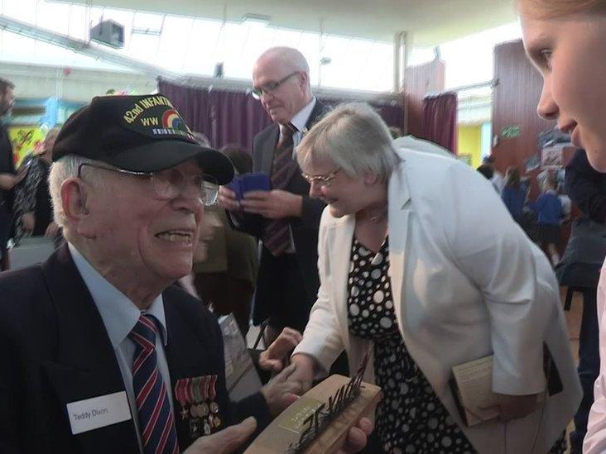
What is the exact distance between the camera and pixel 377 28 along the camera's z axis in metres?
10.0

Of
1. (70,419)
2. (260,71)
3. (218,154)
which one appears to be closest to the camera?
(70,419)

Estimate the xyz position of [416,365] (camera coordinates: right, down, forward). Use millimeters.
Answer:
(356, 436, 1971)

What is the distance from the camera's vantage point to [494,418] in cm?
189

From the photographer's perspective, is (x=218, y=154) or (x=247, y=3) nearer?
(x=218, y=154)

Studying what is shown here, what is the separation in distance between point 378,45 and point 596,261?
29.3ft

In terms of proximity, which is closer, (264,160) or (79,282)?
(79,282)

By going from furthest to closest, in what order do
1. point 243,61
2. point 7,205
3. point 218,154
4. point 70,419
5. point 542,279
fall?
point 243,61 → point 7,205 → point 542,279 → point 218,154 → point 70,419

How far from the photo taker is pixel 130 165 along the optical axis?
1207 mm

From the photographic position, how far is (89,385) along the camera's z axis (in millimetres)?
1108

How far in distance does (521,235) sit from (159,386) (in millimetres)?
1166

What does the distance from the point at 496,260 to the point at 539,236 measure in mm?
6263

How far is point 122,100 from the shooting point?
1270mm

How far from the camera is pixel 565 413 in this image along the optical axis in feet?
6.50

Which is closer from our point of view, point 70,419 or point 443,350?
point 70,419

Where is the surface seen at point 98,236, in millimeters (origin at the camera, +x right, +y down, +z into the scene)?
(-394, 18, 1237)

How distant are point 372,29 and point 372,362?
29.2ft

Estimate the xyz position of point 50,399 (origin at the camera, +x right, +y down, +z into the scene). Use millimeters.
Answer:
(-423, 289, 1079)

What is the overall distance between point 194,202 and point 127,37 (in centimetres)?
837

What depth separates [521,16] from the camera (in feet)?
2.13

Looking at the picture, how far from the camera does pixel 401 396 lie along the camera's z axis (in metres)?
2.02

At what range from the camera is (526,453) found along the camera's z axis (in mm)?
1948

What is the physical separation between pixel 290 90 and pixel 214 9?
22.0 feet
